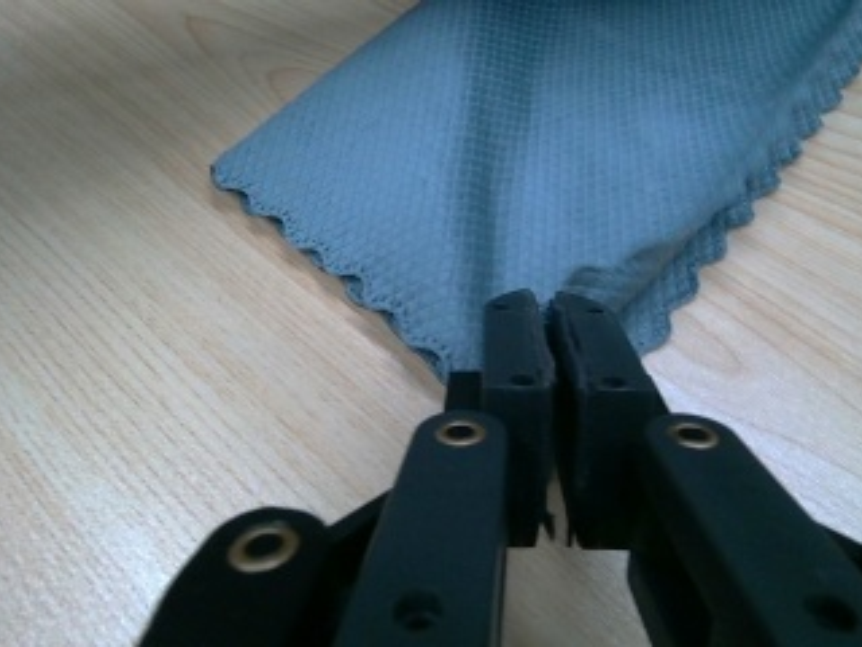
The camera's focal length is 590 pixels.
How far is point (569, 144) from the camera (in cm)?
14.6
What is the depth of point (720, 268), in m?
0.134
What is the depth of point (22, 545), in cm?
10.4
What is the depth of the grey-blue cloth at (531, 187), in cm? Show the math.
True size ≈ 13.7 cm
Edge pixels: (222, 187), (774, 187)
Size in the image = 774 - 222 = 552 px
Distance = focal length × true size / size in the image = 590 × 13.7 / 552 = 14.6 cm
